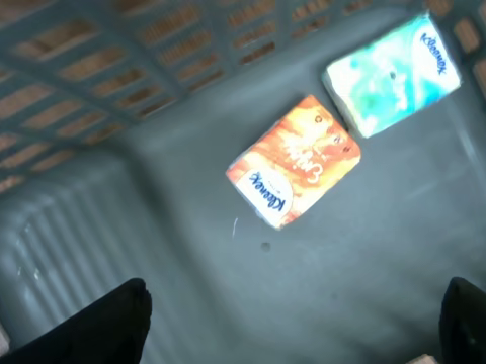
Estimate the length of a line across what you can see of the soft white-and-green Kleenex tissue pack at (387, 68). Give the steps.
True size ~ 5.0 cm
Edge pixels: (373, 42), (412, 113)
Apparent size = sqrt((412 - 373)**2 + (113 - 42)**2) = 81 px
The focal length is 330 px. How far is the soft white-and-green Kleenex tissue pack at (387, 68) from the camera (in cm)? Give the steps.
Distance from the camera = focal length * true size / apparent size = 330 * 5.0 / 81 = 20.4 cm
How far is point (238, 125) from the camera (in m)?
0.23
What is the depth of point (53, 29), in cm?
10.8
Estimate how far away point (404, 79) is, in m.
0.20
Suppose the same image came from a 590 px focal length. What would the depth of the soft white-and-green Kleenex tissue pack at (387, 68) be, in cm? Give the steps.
Distance from the camera = focal length * true size / apparent size = 590 * 5.0 / 81 = 36.4 cm
